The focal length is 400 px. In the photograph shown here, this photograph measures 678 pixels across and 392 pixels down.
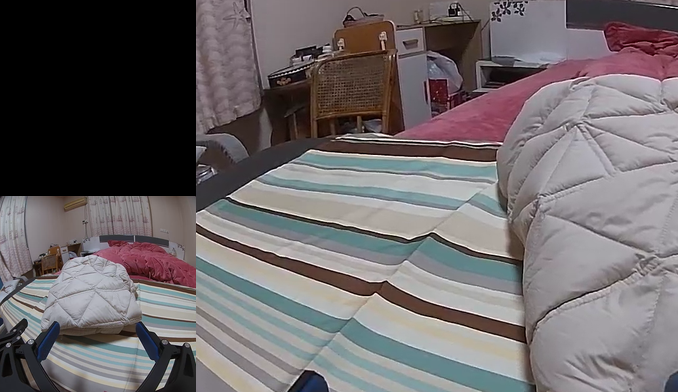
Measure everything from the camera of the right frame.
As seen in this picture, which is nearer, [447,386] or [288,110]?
[447,386]

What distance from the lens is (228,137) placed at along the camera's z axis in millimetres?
1226

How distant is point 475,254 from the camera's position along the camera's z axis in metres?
0.362

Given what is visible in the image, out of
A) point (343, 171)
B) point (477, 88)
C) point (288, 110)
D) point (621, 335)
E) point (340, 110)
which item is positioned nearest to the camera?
point (621, 335)

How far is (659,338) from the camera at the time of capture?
0.507ft

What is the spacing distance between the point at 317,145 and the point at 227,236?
34.4 cm

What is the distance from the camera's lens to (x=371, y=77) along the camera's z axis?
1.568 meters

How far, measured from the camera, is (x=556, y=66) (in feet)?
6.726

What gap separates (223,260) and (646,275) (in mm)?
446

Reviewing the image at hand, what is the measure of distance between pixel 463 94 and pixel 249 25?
1.527 meters

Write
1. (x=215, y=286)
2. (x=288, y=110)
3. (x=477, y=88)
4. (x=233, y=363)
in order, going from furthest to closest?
(x=477, y=88), (x=288, y=110), (x=215, y=286), (x=233, y=363)

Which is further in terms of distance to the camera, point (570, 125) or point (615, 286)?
point (570, 125)

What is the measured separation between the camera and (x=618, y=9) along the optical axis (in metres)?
2.143

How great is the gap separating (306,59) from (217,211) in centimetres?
175.9

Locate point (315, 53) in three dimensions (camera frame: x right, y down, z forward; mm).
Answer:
(-707, -827, 2151)

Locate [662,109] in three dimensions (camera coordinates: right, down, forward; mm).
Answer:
(178, -77, 287)

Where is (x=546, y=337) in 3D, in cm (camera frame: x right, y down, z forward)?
(5.6, 7.2, 19.2)

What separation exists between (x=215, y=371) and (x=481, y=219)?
29.9cm

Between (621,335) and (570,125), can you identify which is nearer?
(621,335)

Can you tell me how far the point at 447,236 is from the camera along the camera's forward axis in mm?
398

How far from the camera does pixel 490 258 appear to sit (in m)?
0.354

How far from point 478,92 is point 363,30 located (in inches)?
33.59

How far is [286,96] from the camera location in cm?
196.8
